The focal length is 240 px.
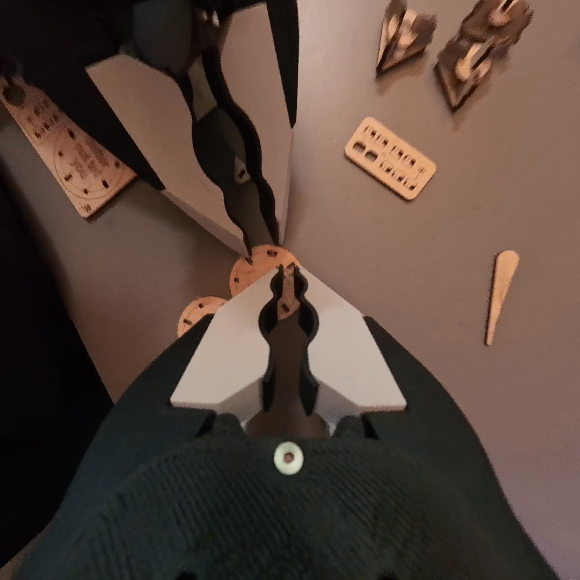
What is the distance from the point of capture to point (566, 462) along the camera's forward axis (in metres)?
0.161

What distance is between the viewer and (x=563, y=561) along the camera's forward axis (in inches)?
6.60

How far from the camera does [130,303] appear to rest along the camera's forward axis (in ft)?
0.590

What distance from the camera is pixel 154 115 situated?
0.089 m

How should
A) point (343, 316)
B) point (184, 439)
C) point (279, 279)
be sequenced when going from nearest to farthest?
point (184, 439)
point (343, 316)
point (279, 279)

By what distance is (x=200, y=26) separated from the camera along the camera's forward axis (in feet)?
0.319

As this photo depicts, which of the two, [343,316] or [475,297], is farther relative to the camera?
[475,297]

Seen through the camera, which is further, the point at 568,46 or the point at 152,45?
the point at 568,46

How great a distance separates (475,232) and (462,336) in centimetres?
6.7

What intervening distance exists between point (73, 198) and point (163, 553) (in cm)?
21.7

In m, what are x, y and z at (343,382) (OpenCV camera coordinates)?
(0.015, 0.026, 0.069)

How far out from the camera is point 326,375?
2.81 inches

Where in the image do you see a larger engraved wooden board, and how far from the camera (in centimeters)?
(72, 156), 16.9 centimeters

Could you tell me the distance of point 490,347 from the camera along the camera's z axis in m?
0.159

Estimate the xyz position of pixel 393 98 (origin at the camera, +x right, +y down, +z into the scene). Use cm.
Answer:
(6.3, -11.7, 14.9)

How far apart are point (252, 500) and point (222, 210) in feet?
0.371

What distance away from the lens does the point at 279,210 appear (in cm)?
13.5

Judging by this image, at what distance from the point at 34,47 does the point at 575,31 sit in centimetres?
25.2
